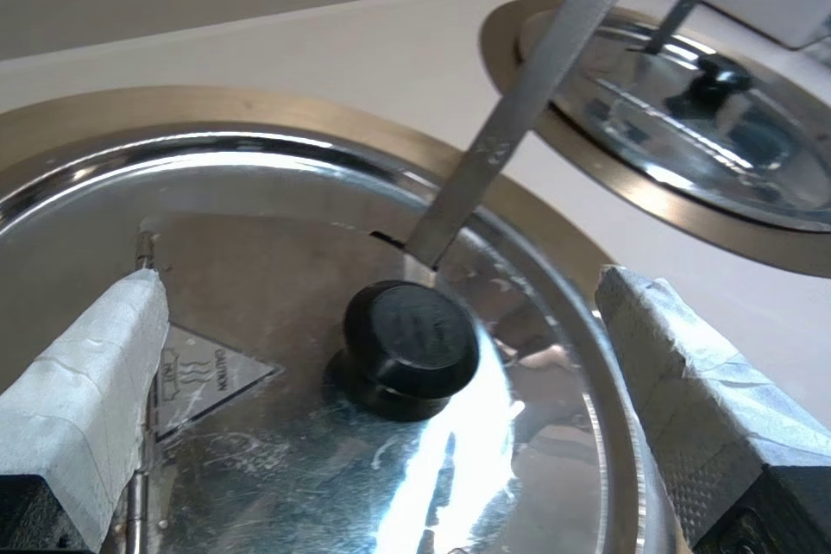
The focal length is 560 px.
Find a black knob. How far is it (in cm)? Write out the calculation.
Location: (412, 350)
Edge pixels: (405, 420), (414, 283)
Apparent size = √((414 − 405)² + (420 − 283)²) = 137 px
Physical size ≈ 4.6 cm
Depth = focal length × physical size / apparent size = 560 × 4.6 / 137 = 18.8 cm
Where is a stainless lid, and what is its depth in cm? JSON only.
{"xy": [477, 506], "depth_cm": 17.2}
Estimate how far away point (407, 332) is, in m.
0.178
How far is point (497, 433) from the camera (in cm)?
19.0
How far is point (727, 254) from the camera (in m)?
0.307
